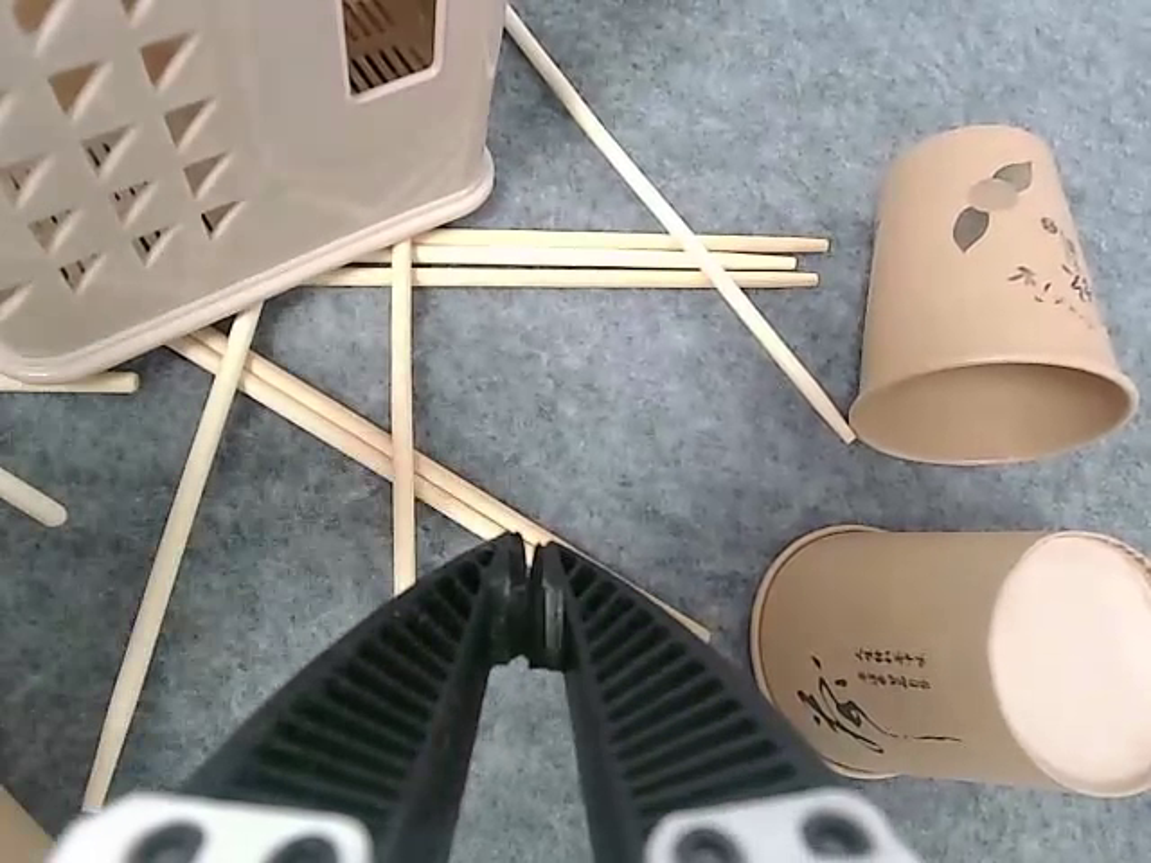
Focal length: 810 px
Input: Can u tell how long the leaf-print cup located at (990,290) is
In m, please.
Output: approximately 0.104m
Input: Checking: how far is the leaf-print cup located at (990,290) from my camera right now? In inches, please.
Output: approximately 8.5in
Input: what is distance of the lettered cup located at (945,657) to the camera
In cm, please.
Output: approximately 17.1cm
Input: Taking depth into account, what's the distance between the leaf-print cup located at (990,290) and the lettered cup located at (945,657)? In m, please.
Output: approximately 0.101m
